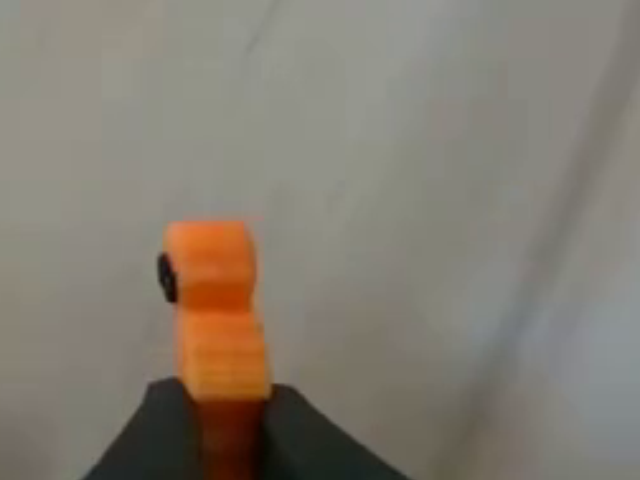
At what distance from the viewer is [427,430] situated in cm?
14.0

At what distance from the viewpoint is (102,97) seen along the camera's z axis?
14.7 cm

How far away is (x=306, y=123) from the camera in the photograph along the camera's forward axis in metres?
0.148

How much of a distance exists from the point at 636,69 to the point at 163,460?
11.0cm

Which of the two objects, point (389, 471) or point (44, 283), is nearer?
point (389, 471)

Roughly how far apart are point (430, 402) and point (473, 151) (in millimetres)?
43

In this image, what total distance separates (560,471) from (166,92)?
92mm

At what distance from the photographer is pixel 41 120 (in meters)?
0.146

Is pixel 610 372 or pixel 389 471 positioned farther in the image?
pixel 610 372

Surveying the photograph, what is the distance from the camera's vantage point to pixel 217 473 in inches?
3.67

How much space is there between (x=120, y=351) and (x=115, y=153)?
0.036 meters

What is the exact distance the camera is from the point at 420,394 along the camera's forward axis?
5.56 inches

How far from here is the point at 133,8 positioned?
15.0 cm

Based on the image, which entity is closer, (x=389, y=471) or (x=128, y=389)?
(x=389, y=471)

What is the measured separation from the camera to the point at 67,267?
14.2 cm

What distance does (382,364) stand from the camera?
0.142m

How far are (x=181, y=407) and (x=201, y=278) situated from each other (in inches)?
0.72

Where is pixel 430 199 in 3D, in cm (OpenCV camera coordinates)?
(1.8, -0.7, 14.6)

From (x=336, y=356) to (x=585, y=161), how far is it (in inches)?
2.06

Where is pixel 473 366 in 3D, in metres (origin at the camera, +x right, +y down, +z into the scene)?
(0.024, 0.021, 0.142)

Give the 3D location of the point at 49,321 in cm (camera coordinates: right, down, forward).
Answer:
(-4.8, 1.4, 14.0)
